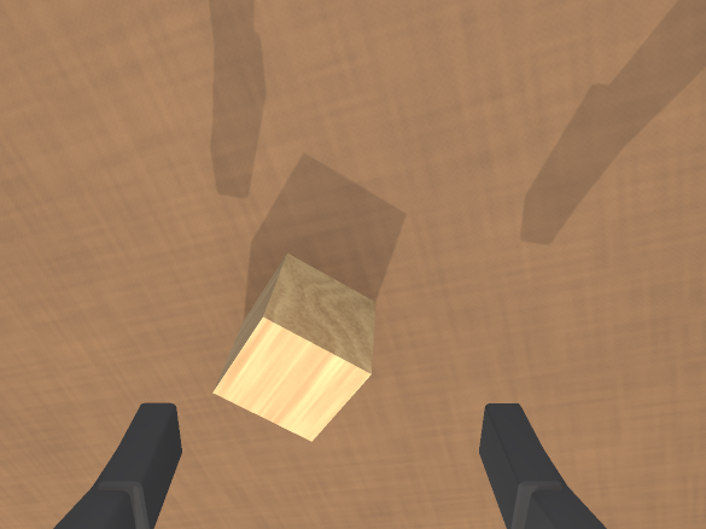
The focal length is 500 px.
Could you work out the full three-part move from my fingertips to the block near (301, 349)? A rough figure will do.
Left: 7 mm, then up: 14 mm, then forward: 10 mm.
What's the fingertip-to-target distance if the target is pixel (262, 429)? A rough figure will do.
70 mm.
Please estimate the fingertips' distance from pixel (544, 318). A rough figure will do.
68 mm.
